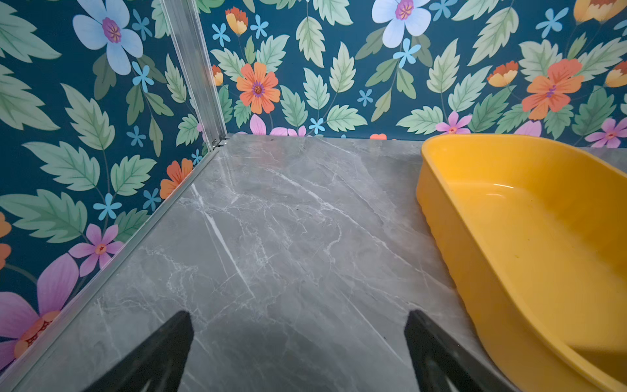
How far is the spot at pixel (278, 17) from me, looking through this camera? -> ~37.5 cm
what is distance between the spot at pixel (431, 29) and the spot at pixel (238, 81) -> ~35.6 cm
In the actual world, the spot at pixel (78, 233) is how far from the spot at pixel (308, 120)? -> ~39.8 cm
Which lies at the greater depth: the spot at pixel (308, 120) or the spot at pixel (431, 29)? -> the spot at pixel (308, 120)
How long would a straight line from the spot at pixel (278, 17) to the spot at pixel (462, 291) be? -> ~44.6 cm
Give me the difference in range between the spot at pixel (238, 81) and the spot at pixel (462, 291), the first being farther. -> ~27.4 cm
